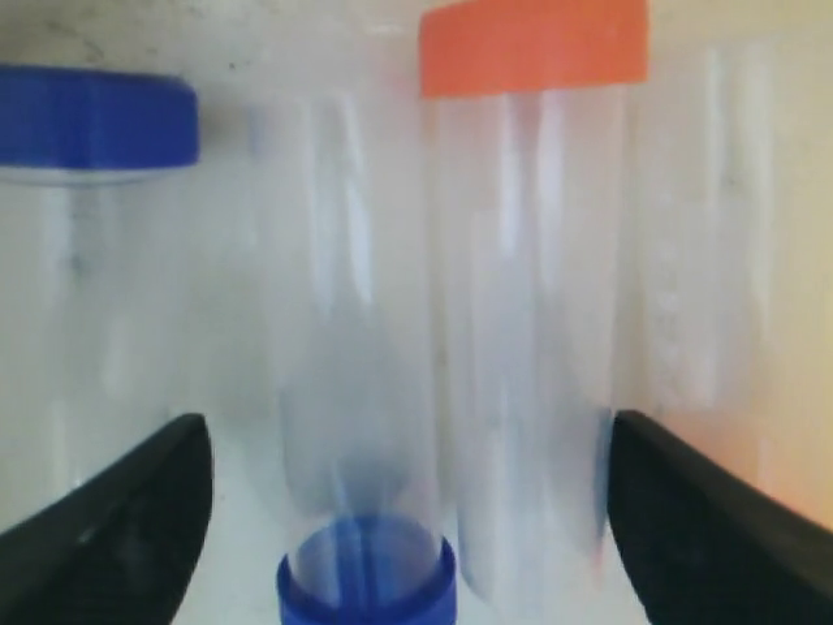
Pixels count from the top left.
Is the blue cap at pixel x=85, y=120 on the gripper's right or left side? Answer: The blue cap at pixel x=85, y=120? left.
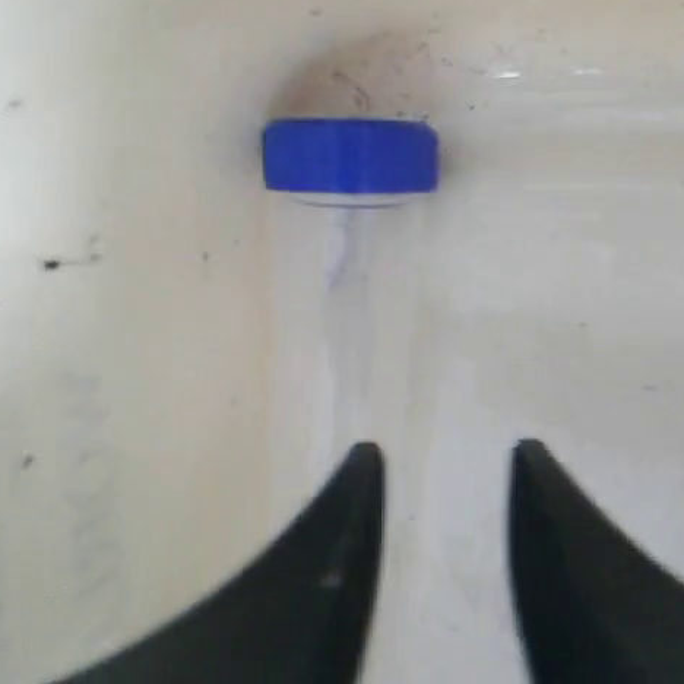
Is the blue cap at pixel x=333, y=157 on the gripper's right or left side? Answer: The blue cap at pixel x=333, y=157? left.
